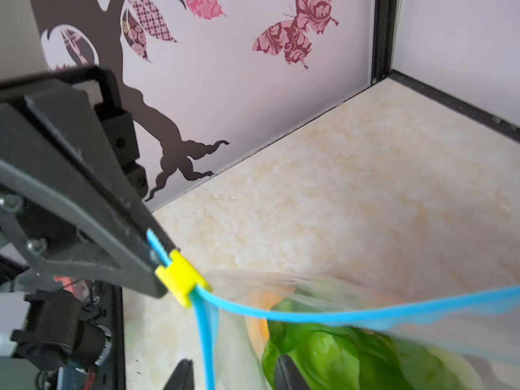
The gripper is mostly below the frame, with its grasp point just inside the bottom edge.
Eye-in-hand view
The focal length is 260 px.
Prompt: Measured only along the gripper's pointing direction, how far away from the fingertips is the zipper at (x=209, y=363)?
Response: 1.3 cm

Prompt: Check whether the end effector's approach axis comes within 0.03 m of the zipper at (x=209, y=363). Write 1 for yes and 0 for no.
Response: 1

